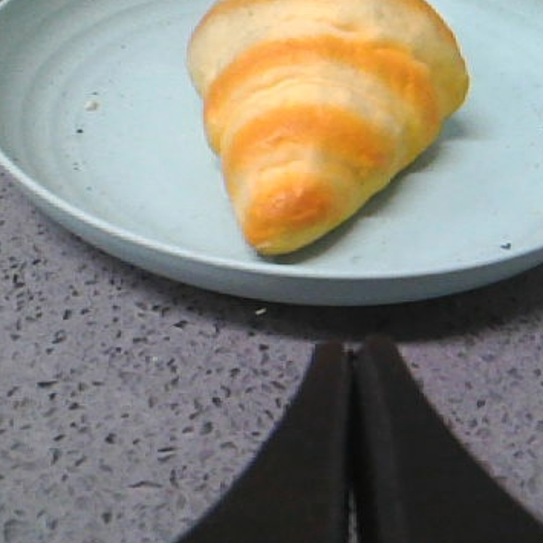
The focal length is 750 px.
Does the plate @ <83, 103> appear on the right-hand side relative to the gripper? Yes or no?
no
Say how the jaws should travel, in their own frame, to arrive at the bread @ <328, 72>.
left: 7 millimeters; up: 32 millimeters; forward: 95 millimeters
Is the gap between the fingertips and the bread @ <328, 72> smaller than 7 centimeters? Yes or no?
no
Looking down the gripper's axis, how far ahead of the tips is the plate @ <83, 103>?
around 132 millimeters
